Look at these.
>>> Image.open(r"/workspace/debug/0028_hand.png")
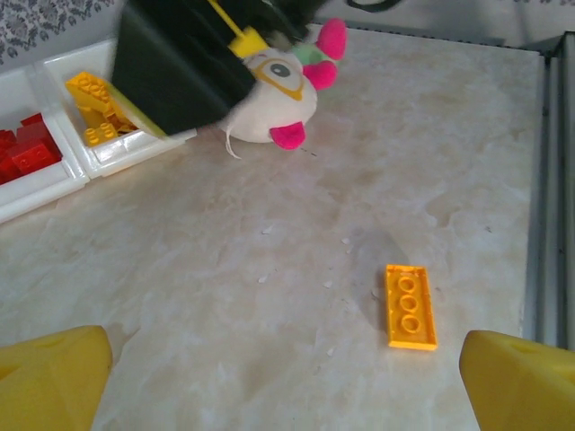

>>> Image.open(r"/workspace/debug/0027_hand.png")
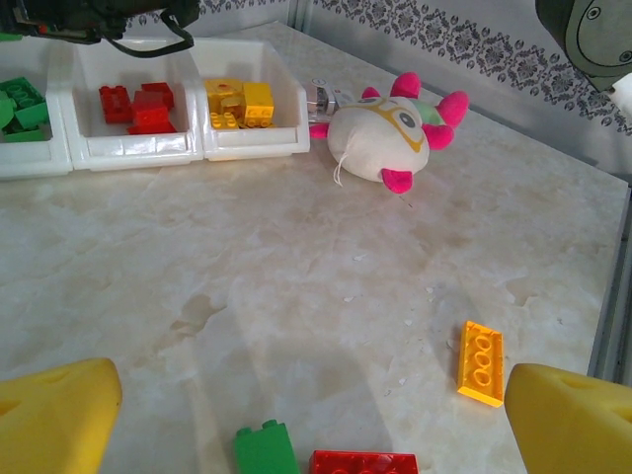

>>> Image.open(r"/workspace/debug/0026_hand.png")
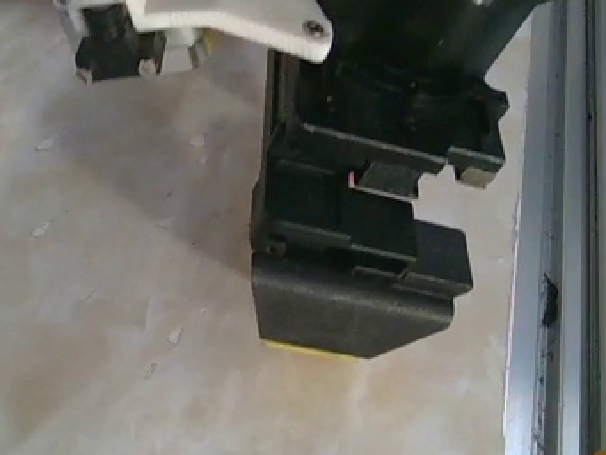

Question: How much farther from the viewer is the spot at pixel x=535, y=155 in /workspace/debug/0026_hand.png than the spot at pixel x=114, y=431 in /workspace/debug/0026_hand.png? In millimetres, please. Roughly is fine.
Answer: 84 millimetres

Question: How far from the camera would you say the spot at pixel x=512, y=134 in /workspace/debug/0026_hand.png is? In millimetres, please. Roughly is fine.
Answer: 327 millimetres

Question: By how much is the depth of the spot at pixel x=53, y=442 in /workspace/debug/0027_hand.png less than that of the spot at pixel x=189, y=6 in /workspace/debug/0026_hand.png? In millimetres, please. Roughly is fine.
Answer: 107 millimetres

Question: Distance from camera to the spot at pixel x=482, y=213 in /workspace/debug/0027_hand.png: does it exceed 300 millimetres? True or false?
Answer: True

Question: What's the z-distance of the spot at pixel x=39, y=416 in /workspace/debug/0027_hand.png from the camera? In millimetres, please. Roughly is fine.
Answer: 68 millimetres

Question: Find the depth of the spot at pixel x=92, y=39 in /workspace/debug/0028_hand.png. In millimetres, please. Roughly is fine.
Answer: 639 millimetres

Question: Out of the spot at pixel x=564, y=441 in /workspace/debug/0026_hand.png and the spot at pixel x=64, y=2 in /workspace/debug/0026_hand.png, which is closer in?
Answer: The spot at pixel x=64, y=2 in /workspace/debug/0026_hand.png

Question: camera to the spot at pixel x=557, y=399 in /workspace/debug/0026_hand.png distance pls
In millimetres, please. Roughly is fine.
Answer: 261 millimetres

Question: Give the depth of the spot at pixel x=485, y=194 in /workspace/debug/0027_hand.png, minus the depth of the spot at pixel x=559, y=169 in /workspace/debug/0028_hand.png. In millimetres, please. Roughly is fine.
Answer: 126 millimetres

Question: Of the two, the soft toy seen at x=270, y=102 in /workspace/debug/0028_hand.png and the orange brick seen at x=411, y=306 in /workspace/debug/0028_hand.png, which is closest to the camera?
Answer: The orange brick

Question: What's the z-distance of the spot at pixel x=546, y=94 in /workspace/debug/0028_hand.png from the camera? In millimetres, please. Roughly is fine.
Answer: 450 millimetres

